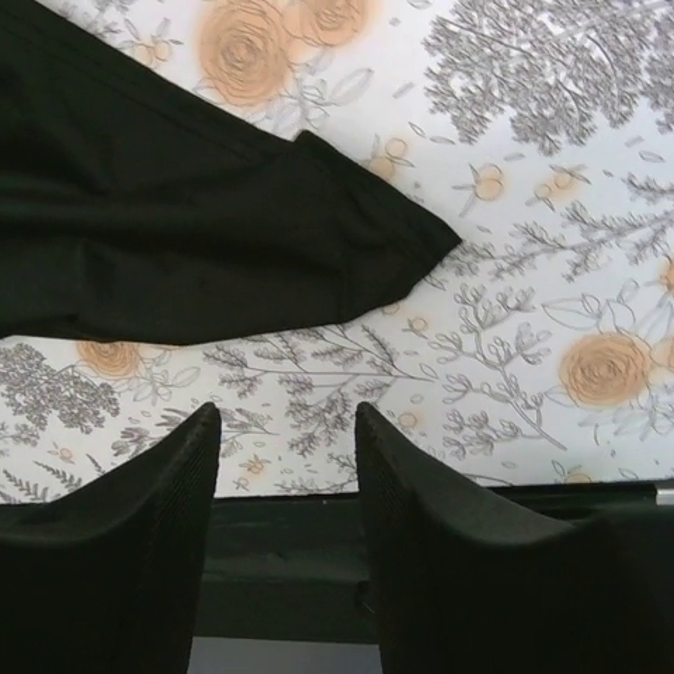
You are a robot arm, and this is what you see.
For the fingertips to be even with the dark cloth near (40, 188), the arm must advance 15.2 centimeters.
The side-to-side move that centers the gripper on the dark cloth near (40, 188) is 12.4 centimeters left.
